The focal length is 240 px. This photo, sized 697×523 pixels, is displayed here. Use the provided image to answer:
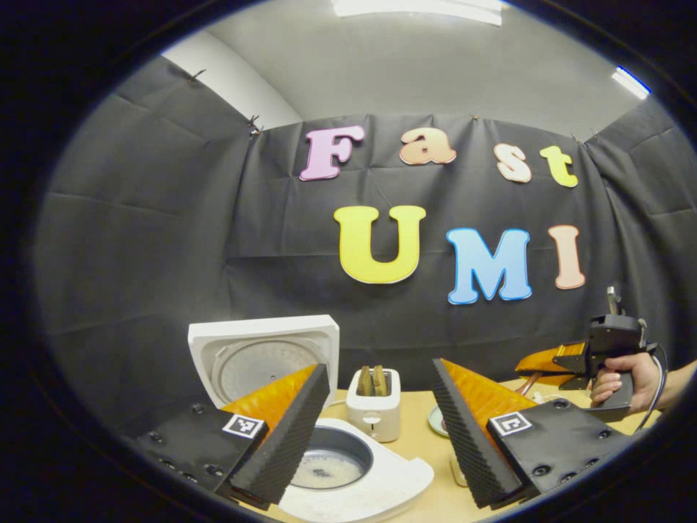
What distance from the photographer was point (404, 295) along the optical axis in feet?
2.826

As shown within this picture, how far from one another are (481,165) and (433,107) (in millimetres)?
1781

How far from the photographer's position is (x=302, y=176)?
3.324 feet

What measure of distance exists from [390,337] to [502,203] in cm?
79.4

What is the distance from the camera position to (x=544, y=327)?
0.688 m

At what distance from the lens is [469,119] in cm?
87.4

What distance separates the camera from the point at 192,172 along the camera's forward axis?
746 millimetres

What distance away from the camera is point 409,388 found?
816mm

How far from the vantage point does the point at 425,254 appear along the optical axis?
2.815 feet

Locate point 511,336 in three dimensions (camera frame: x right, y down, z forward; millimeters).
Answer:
(658, 354, 730)

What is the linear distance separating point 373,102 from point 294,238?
2.222m

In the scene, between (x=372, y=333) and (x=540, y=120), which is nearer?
(x=372, y=333)

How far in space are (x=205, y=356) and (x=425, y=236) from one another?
83.9 centimetres

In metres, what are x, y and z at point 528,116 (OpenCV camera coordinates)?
(1.832, -1.799, 1.403)

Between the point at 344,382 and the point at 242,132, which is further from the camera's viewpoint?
the point at 242,132

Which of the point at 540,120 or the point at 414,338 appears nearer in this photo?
the point at 414,338

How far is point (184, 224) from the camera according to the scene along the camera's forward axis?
74.2cm
